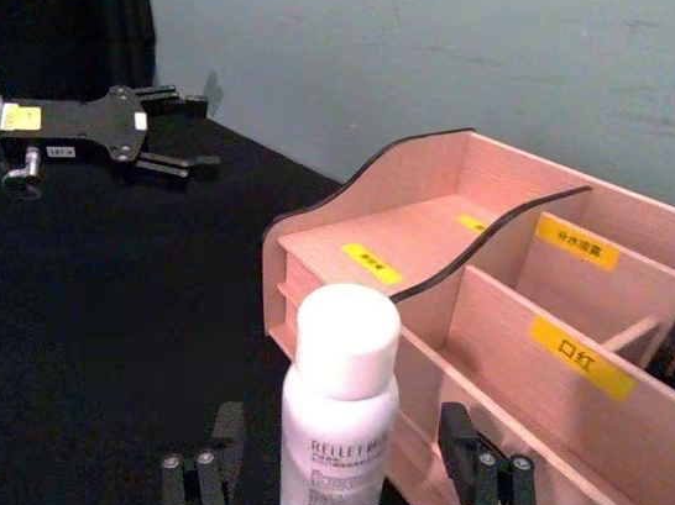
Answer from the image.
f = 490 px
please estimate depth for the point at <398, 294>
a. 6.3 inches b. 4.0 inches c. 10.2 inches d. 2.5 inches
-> c
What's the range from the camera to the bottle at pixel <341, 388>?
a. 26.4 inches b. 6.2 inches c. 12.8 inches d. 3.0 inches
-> b
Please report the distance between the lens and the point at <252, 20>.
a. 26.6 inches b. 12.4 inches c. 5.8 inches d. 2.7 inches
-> a
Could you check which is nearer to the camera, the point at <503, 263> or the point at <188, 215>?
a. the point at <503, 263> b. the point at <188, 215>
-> a
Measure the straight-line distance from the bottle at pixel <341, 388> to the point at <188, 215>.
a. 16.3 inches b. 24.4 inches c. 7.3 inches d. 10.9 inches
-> a
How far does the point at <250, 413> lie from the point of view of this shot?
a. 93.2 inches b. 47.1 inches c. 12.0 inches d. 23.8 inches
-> c
